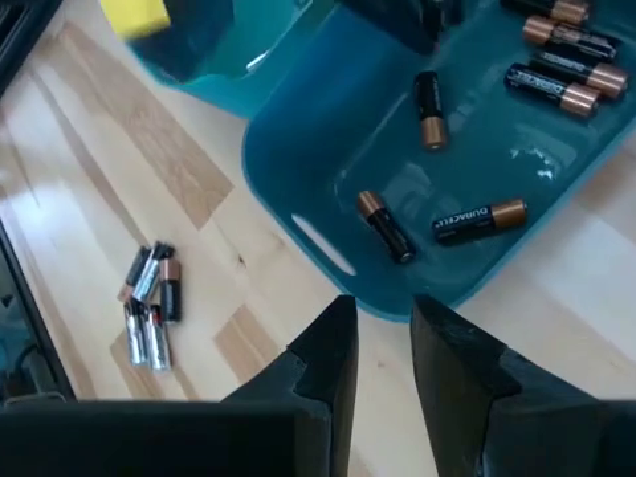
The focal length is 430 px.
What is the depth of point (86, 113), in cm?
44.9
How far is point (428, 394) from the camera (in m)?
0.095
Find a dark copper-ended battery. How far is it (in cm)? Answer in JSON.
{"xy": [485, 220], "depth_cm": 22.7}
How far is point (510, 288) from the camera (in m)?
0.229
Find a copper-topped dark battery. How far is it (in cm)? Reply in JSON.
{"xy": [379, 219], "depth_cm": 25.5}
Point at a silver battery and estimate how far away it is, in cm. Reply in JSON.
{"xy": [155, 326], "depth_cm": 32.7}
